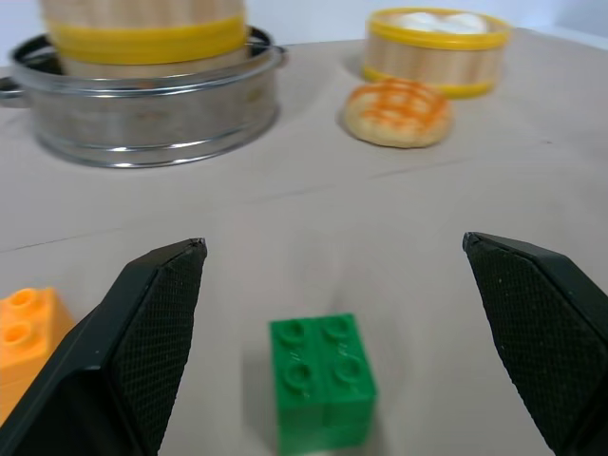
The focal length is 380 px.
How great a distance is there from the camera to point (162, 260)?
0.079 metres

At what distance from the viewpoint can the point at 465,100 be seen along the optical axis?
0.429m

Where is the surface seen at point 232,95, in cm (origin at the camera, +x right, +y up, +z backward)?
(-5.6, 10.4, -29.0)

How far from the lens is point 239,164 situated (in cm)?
29.8

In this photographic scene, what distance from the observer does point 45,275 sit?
0.197m

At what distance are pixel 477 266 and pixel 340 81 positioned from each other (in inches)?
16.08

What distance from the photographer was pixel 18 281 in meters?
0.193

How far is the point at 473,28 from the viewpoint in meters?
0.432

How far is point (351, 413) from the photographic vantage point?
0.122 meters

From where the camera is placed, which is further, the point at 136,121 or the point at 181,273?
the point at 136,121

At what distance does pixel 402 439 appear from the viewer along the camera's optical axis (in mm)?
139

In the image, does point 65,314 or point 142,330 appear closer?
point 142,330

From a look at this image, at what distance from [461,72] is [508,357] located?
15.91 inches

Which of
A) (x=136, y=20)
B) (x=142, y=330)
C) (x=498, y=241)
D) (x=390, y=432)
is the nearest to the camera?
(x=142, y=330)

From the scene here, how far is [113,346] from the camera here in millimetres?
58

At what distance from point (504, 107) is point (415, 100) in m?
0.170

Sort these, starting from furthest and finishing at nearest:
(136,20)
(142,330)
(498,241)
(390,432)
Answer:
(136,20) → (390,432) → (498,241) → (142,330)

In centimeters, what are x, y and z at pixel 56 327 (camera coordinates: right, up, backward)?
(-9.5, -3.8, -14.3)

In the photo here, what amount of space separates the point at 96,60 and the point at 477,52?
0.362 metres

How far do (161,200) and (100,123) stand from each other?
74 millimetres

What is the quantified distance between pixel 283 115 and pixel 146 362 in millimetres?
334

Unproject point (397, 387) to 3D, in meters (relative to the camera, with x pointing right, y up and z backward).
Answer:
(0.038, -0.065, -0.152)
